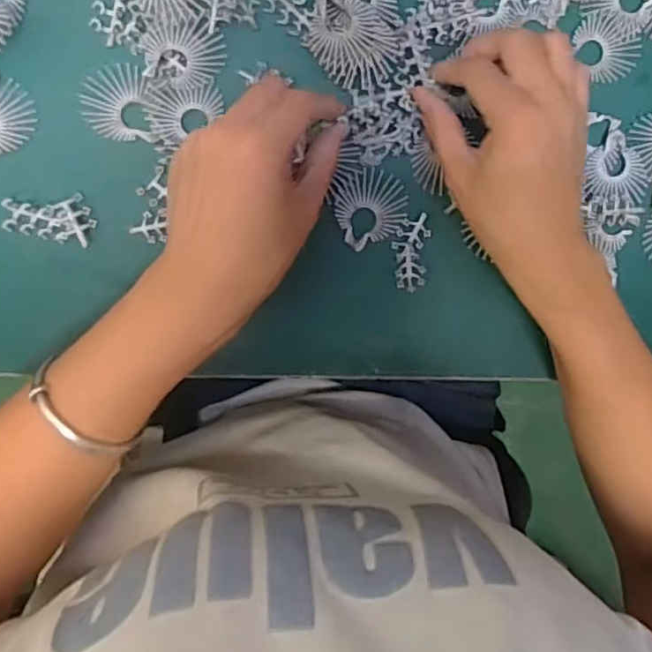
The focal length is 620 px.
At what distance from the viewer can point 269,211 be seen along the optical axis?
26.8 centimetres

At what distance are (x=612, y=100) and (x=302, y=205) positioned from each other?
199 millimetres

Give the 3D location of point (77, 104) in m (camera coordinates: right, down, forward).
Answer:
(-0.132, -0.120, 0.324)

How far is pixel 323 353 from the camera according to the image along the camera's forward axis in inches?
14.20

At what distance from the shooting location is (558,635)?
227 millimetres

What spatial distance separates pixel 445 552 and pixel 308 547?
5.1 centimetres

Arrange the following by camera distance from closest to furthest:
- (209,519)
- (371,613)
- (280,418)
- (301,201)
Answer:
1. (371,613)
2. (209,519)
3. (301,201)
4. (280,418)

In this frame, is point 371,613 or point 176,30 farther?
point 176,30

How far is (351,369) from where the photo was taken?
365mm

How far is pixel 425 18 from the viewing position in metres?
0.31

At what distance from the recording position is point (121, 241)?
341 mm

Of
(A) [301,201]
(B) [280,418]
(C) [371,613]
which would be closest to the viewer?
(C) [371,613]

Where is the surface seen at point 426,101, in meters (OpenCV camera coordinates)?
(0.053, -0.119, 0.307)

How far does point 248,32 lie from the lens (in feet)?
1.04

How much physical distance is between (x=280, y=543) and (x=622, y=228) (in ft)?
0.84

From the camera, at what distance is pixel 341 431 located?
1.171 feet

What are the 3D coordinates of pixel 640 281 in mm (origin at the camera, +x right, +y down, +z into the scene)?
(190, -28, 361)

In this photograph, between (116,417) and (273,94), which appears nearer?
(273,94)

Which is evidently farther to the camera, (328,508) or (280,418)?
(280,418)

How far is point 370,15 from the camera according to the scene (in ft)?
1.00

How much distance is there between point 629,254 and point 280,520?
9.85 inches

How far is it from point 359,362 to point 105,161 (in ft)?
0.59

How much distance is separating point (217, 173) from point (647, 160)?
25.0 centimetres
